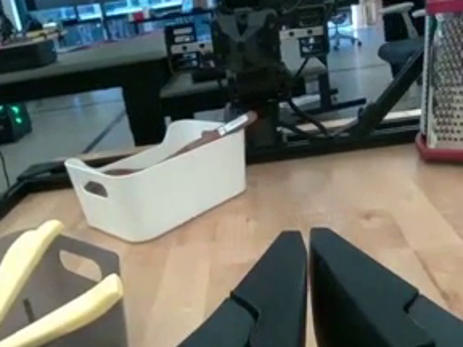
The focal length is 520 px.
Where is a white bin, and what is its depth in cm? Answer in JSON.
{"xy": [156, 198], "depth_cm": 56.3}
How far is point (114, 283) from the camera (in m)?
0.325
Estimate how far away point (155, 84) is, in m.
1.099
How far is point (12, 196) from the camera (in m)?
0.736
